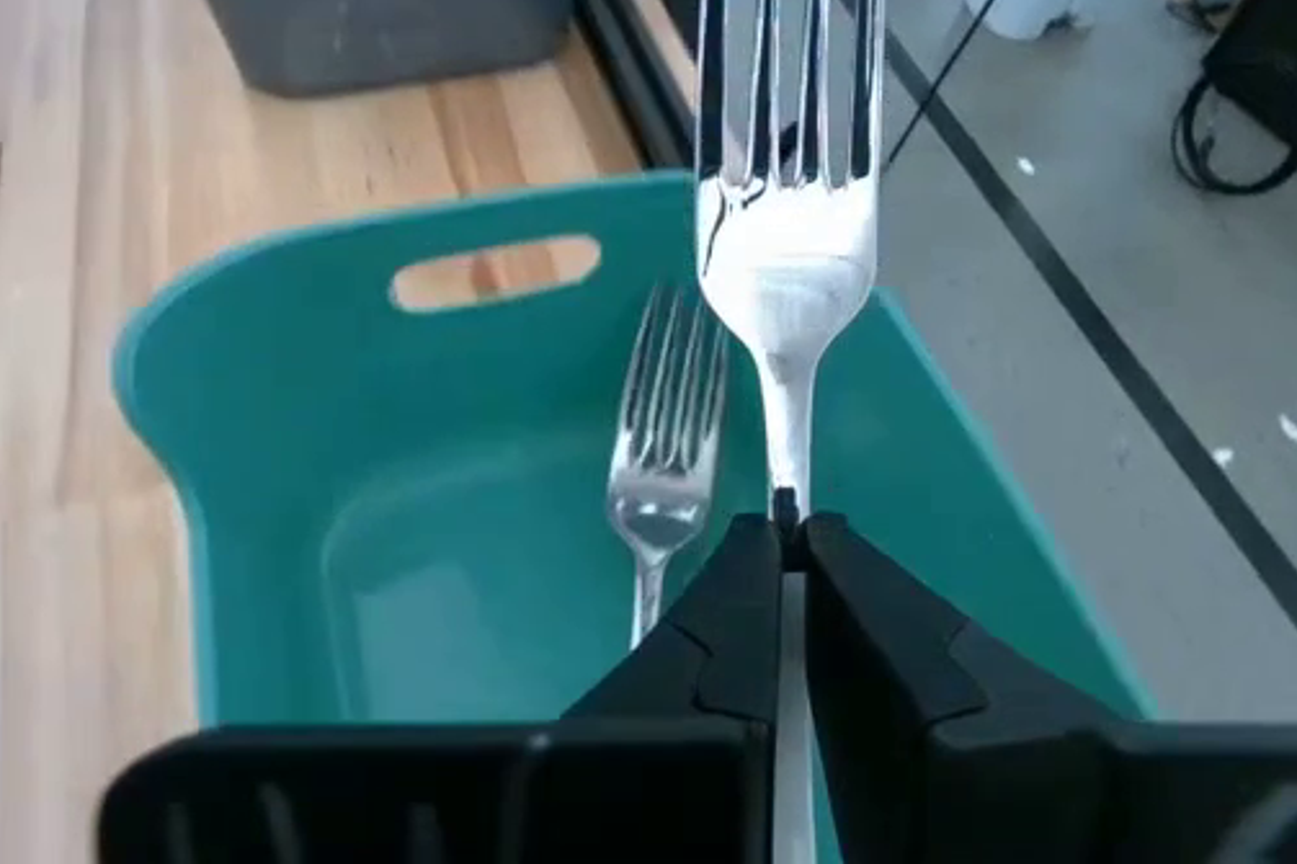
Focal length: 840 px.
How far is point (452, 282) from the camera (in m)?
0.263
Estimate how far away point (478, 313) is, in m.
0.195
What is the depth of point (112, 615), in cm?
19.2
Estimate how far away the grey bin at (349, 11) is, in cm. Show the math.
Physical size ≈ 12.0 cm
Edges: (215, 15), (568, 15)
Apparent size = 568 − 215 = 353 px
Depth = focal length × physical size / apparent size = 840 × 12.0 / 353 = 28.6 cm
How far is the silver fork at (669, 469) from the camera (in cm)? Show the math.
Physical size ≈ 2.6 cm
Edges: (611, 461), (713, 475)
Apparent size = √((713 − 611)² + (475 − 461)²) = 103 px
Depth = focal length × physical size / apparent size = 840 × 2.6 / 103 = 21.2 cm
